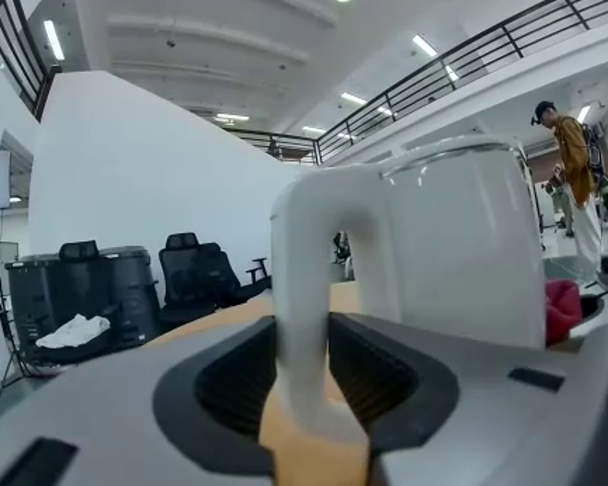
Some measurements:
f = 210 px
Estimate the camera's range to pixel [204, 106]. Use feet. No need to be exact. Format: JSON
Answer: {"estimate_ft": 20}
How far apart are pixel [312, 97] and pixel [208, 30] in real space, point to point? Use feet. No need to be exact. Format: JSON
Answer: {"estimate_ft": 12}
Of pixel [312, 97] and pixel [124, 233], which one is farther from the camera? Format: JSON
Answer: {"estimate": "pixel [312, 97]"}
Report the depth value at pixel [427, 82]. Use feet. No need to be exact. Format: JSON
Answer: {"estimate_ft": 12}
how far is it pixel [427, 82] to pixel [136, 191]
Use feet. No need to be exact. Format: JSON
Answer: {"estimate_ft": 20}
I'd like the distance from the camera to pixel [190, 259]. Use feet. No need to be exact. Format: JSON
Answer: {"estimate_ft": 7}
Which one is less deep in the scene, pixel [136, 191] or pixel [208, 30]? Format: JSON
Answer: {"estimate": "pixel [136, 191]"}
